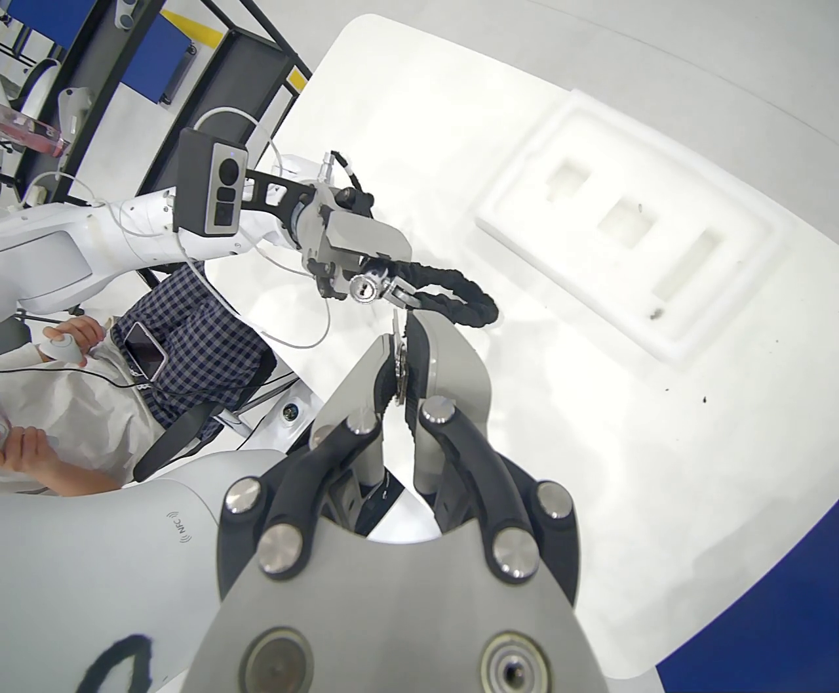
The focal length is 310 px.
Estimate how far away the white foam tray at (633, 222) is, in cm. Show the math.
Real span ≈ 22.2 cm
Opposite edges: (578, 298), (686, 149)
Span in the image = √((686 − 578)² + (298 − 149)²) = 184 px
Depth = focal length × real span ÷ span in the image = 310 × 22.2 ÷ 184 = 37.4 cm
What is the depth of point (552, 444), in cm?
41.7
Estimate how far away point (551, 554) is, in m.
0.06
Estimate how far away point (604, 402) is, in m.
0.40
